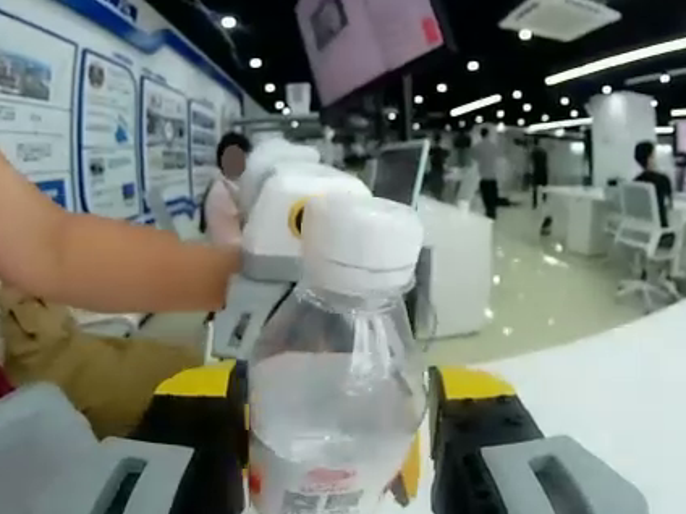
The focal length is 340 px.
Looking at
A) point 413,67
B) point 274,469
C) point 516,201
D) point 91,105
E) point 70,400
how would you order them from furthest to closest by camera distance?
point 516,201
point 91,105
point 70,400
point 413,67
point 274,469

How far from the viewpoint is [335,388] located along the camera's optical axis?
0.285ft

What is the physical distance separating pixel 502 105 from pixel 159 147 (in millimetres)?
4780

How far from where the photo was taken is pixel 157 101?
7.620 ft

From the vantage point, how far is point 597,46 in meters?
2.859

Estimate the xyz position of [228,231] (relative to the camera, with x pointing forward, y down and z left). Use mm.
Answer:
(1559, -112, 538)

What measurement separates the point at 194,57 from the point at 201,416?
3.922m

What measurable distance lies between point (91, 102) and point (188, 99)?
1642 millimetres

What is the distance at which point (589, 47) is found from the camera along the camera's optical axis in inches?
117.95

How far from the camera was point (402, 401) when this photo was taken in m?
0.090

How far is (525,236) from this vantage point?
4.551m

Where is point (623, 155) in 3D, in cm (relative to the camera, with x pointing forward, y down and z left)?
(346.1, -126.0, -396.6)

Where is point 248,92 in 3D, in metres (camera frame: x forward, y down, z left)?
(4.778, -2.544, 1.485)

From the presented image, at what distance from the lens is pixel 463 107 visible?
15.159ft

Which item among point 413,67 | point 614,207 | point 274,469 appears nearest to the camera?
point 274,469

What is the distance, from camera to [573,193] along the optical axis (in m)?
3.574

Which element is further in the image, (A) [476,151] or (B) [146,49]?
(A) [476,151]

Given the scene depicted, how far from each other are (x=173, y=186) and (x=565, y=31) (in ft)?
13.515

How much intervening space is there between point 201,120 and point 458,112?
3693 millimetres

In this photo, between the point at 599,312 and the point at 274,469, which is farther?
the point at 599,312

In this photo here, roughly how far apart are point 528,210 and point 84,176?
17.466 feet

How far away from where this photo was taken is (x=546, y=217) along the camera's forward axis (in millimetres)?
4317

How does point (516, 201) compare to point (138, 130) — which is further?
point (516, 201)
